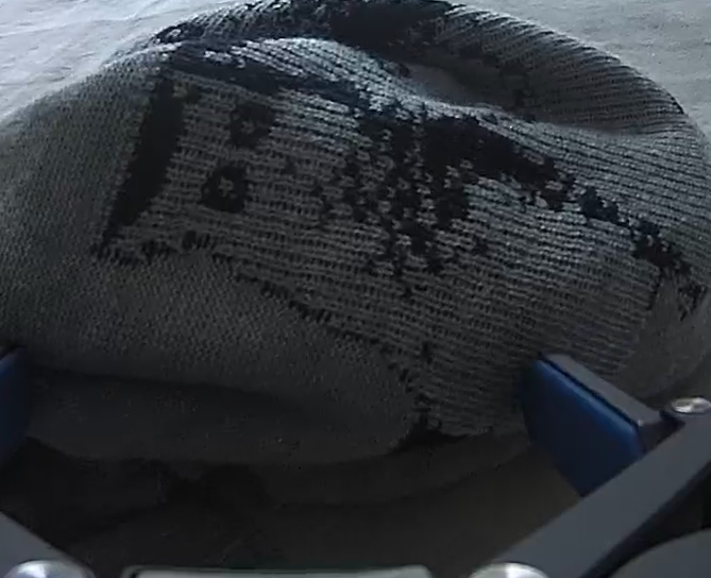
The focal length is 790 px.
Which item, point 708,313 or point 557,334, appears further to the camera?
point 708,313

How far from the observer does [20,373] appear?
129 millimetres

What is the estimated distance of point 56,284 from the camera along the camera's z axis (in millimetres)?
141

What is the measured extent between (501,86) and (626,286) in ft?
0.197

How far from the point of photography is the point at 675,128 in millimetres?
196

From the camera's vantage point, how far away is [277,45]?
0.161 m

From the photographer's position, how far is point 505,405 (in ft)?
0.517

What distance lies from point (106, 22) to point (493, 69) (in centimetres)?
30.7

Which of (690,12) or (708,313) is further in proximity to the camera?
(690,12)

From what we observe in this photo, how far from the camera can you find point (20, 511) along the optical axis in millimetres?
177

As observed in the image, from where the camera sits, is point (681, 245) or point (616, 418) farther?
point (681, 245)

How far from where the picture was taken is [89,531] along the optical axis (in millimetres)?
184

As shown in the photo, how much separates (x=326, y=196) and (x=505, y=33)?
0.076 metres

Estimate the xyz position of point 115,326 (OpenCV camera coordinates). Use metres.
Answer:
(-0.043, 0.007, 0.138)

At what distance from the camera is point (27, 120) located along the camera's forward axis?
155 mm

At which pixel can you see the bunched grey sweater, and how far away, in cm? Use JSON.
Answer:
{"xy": [326, 225], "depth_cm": 14.8}

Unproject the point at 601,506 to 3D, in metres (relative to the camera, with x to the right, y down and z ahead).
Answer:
(0.024, 0.022, 0.074)

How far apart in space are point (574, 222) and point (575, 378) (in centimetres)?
5.4
